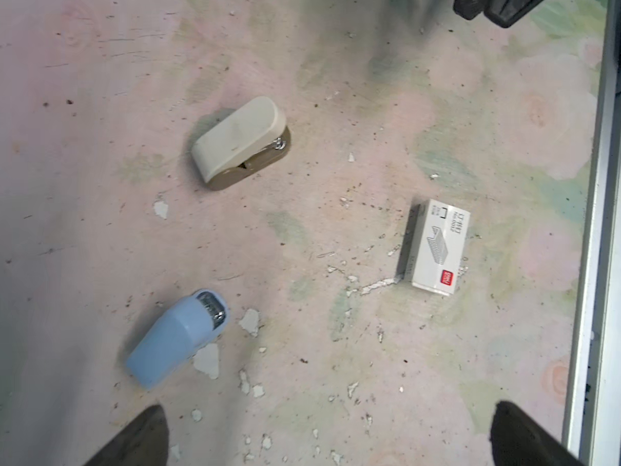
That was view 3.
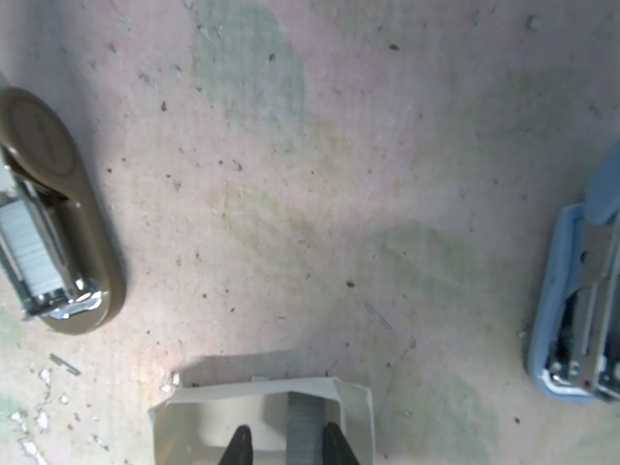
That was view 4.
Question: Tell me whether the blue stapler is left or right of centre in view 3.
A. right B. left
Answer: B.

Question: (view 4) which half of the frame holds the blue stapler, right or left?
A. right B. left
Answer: A.

